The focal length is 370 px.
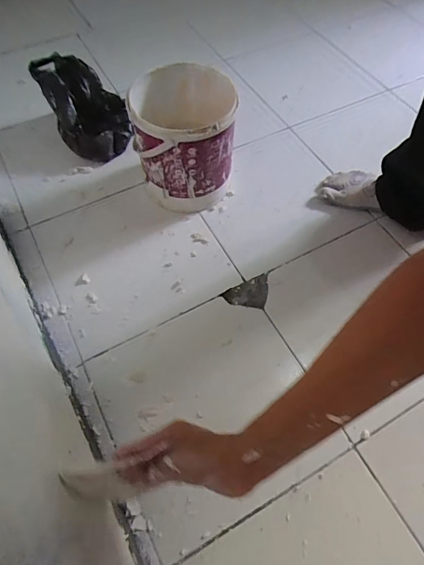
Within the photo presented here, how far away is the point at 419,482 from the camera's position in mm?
505

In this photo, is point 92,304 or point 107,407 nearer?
point 107,407

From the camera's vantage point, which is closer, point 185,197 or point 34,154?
point 185,197

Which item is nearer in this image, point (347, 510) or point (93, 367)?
point (347, 510)

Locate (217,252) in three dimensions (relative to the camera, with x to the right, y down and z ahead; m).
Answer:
(0.010, -0.056, 0.685)

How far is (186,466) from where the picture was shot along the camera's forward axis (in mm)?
318

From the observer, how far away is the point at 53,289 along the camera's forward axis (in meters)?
0.639

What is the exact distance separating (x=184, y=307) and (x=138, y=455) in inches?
12.27

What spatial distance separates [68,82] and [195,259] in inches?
18.25

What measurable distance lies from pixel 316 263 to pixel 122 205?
1.311 ft

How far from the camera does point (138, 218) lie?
2.395ft

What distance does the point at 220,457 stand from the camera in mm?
318

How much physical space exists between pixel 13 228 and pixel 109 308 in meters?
0.257

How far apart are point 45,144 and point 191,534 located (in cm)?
77.6

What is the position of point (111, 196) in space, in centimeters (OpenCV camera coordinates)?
(-20.6, -17.6, 75.0)

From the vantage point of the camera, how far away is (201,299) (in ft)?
2.081

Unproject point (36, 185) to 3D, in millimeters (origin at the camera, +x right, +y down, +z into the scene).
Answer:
(-366, -202, 764)

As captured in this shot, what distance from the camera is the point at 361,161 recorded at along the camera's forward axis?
0.919 m

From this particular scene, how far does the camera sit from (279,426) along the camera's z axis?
0.312 meters

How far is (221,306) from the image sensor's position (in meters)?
0.626

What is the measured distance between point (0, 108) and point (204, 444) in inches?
38.83

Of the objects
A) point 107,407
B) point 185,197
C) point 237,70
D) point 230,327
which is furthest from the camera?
point 237,70

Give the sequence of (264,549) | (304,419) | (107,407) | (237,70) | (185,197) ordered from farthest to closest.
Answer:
1. (237,70)
2. (185,197)
3. (107,407)
4. (264,549)
5. (304,419)
